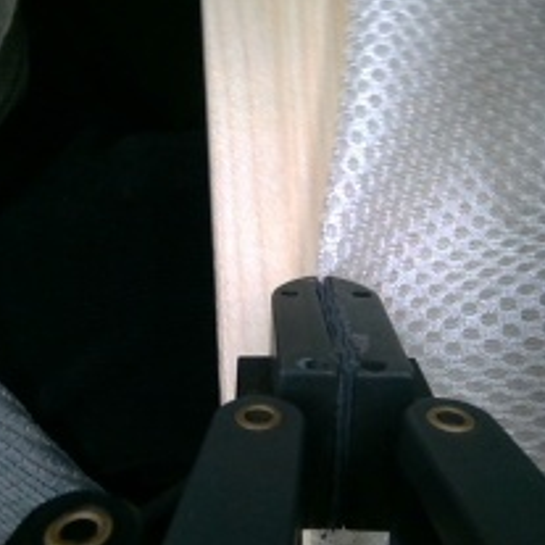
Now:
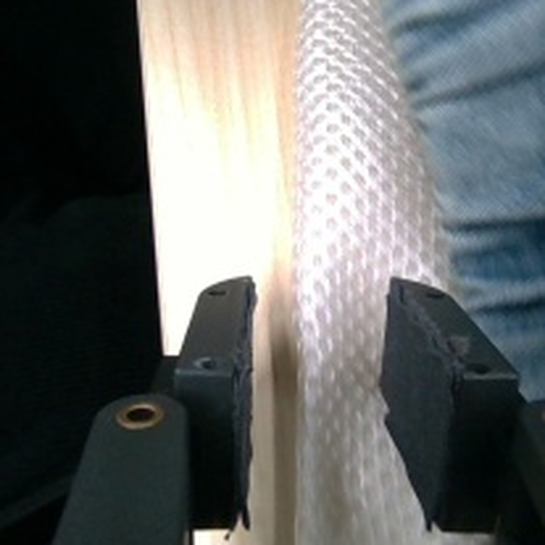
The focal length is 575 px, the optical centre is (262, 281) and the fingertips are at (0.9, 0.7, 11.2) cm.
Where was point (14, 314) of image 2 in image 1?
[74, 237]
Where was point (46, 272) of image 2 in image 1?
[103, 199]
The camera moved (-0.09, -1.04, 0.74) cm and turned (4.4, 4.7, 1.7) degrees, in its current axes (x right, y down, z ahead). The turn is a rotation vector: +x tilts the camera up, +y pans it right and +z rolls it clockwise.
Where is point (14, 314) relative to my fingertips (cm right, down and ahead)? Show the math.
Same point in image 1: (74, 237)
Lens distortion: small
Corrected for the turn = (74, 237) rotated by (-4.4, -4.7, -1.7) degrees = (20, 287)
Parallax in y = 287 − 314 = -27 px
Pixels from centre = 287 − 281 = 6 px
Depth = (focal length × move down − pixels from centre × move ahead) / parallax = (575 × (-1.04) − 6 × 0.74) / (-27) = (-598 − 4.44) / (-27) = -602.44 / (-27) = 22.3 cm
Right of the camera = (x − centre x) × depth / focal length = (14 − 262) × 22.3 / 575 = -9.6 cm
Down from the camera = (y − centre y) × depth / focal length = (314 − 281) × 22.3 / 575 = 1.3 cm
Offset = (right, down, depth) − fingertips = (-9.6, 1.3, 22.3) − (0.9, 0.7, 11.2) = (-10.5, 0.6, 11.1) cm
Would closing now pinch that exact spot? no
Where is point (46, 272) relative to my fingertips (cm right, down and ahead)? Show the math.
Same point in image 1: (103, 199)
Lens distortion: small
Corrected for the turn = (103, 199) rotated by (-4.4, -4.7, -1.7) degrees = (51, 248)
Parallax in y = 248 − 272 = -24 px
Pixels from centre = 248 − 281 = -33 px
Depth = (focal length × move down − pixels from centre × move ahead) / parallax = (575 × (-1.04) − (-33) × 0.74) / (-24) = (-598 − (-24.42)) / (-24) = -573.58 / (-24) = 23.9 cm
Right of the camera = (x − centre x) × depth / focal length = (46 − 262) × 23.9 / 575 = -9.0 cm
Down from the camera = (y − centre y) × depth / focal length = (272 − 281) × 23.9 / 575 = -0.4 cm
Offset = (right, down, depth) − fingertips = (-9.0, -0.4, 23.9) − (0.9, 0.7, 11.2) = (-9.9, -1.1, 12.7) cm
Would closing now pinch that exact spot? no
